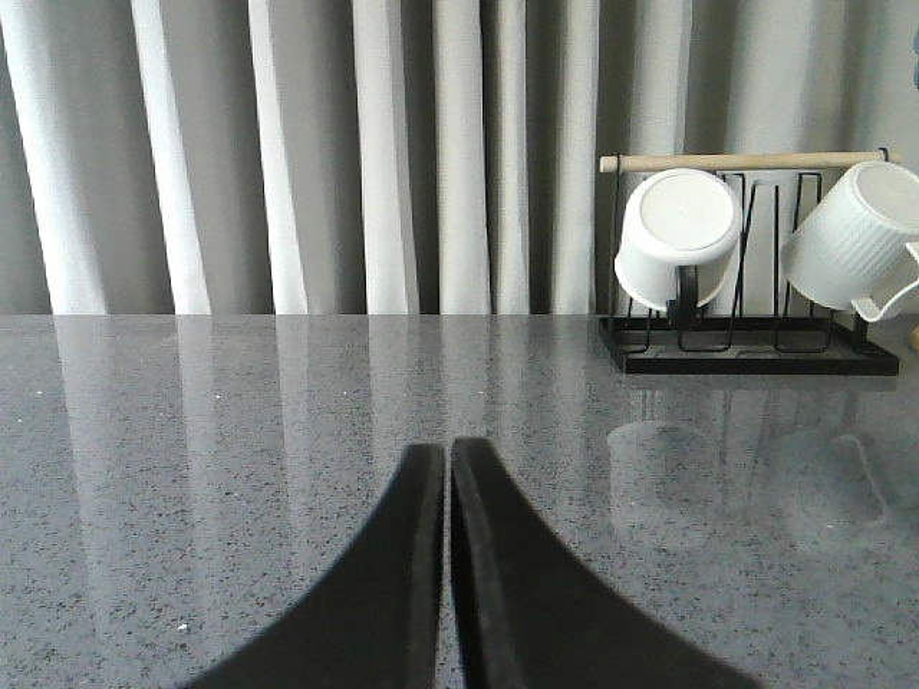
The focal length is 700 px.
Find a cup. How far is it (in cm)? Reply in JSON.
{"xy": [681, 218], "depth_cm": 54.7}
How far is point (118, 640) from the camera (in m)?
0.30
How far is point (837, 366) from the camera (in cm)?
59.7
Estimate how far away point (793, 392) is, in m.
0.56
